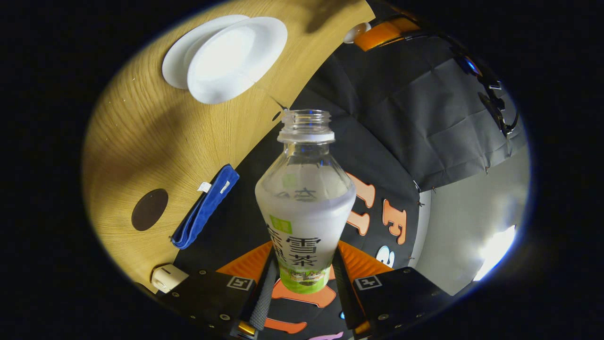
Query: does the camera sit more than 20 cm from the spot at pixel (299, 257)
True or false?
Result: False.
Query: Need depth of the spot at pixel (356, 125) from the camera. Roughly is fine.
Result: 78 cm.
Query: Check if the spot at pixel (322, 233) is closer to camera than the spot at pixel (264, 164). True or false?
Result: True.
Query: Find the real distance, not the image one, between the spot at pixel (383, 178) and the spot at pixel (356, 125). Roughly is fine.
Result: 42 cm.
Query: I'm wondering how far the spot at pixel (299, 257) is from the spot at pixel (281, 187). Roughly is fine.
Result: 6 cm.
